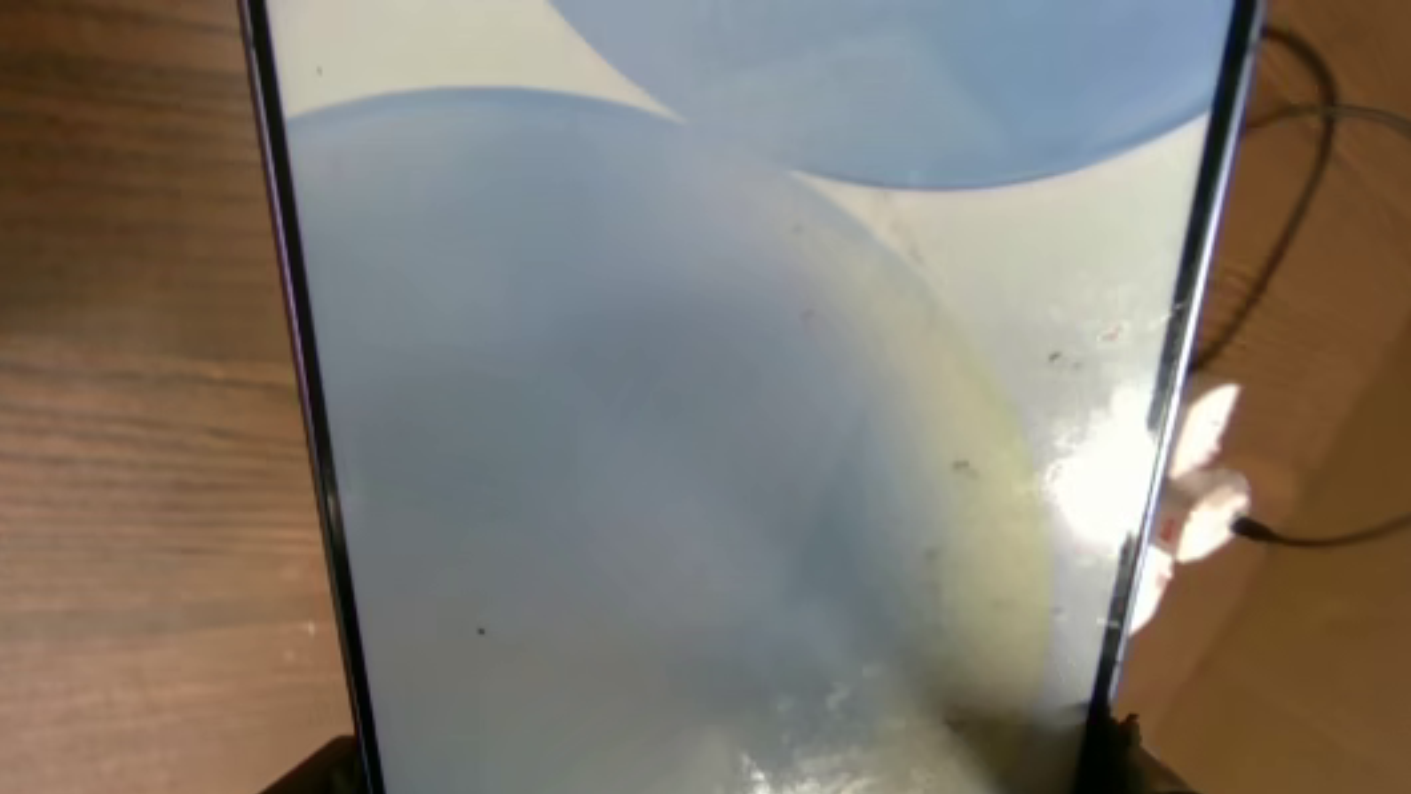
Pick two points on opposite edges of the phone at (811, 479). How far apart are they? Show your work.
True size ≈ 7.5 cm
Opposite edges: (318, 479), (1156, 479)
Apparent size = 1156 − 318 = 838 px
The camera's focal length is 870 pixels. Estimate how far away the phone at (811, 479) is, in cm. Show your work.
Distance = focal length × true size / apparent size = 870 × 7.5 / 838 = 7.8 cm
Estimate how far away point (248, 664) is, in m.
0.259
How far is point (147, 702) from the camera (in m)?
0.246
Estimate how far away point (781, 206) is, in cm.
7.0
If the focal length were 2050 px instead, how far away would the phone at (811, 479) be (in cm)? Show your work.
Distance = focal length × true size / apparent size = 2050 × 7.5 / 838 = 18.3 cm
